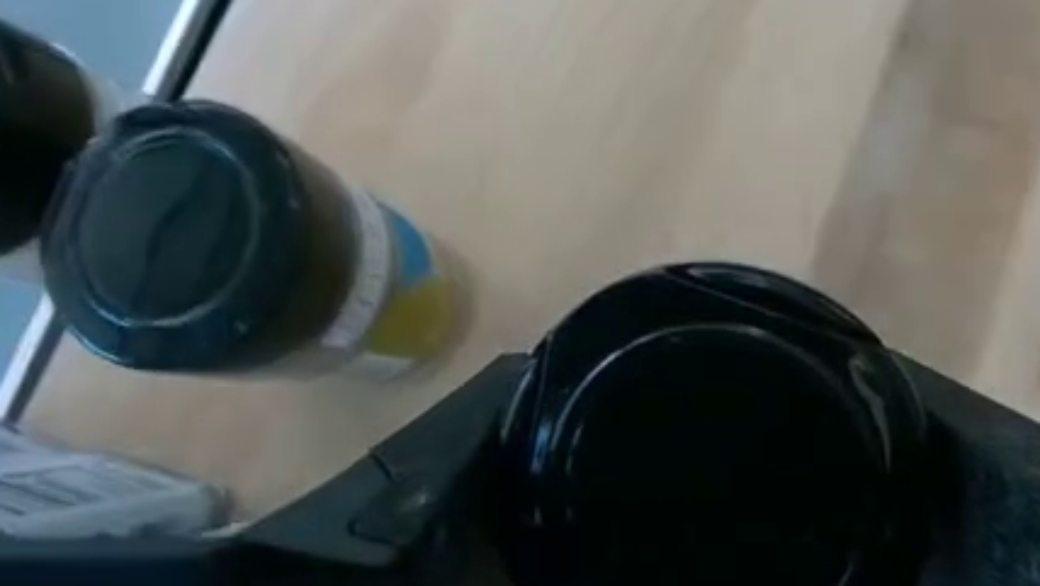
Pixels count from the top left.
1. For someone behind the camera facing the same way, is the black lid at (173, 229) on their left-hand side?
Yes
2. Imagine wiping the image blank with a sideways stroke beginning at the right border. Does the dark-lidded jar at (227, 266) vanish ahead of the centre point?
No
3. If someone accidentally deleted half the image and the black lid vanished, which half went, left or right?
Left
